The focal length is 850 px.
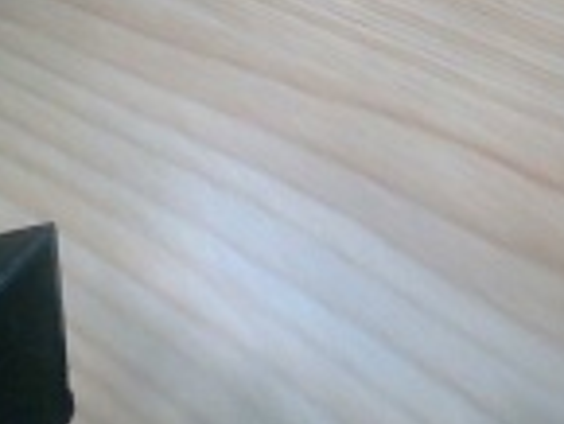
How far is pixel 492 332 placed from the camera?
0.417ft

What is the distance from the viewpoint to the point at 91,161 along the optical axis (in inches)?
6.01

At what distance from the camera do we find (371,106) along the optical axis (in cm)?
15.5

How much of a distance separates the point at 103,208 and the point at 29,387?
0.064m

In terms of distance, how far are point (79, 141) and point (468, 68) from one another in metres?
0.073

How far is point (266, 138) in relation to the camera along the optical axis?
0.153 m

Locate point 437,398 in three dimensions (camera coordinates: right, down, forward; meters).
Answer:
(0.023, 0.027, 0.122)

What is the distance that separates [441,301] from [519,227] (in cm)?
1.9

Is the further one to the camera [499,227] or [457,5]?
[457,5]

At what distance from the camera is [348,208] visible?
14.3 centimetres

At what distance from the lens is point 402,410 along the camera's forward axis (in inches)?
4.76

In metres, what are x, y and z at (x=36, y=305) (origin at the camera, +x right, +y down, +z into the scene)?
(-0.025, 0.010, 0.087)

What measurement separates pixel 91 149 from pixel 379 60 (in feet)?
0.185

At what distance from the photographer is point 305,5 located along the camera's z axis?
0.567 ft

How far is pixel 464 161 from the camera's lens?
0.147 meters

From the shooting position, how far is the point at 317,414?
0.121 metres

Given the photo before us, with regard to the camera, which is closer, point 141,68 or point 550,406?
point 550,406

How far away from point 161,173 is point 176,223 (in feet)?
0.038

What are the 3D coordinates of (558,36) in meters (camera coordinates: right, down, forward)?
(0.054, -0.034, 0.163)

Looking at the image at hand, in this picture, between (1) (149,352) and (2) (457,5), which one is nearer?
(1) (149,352)

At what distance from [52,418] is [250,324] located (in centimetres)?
4.4
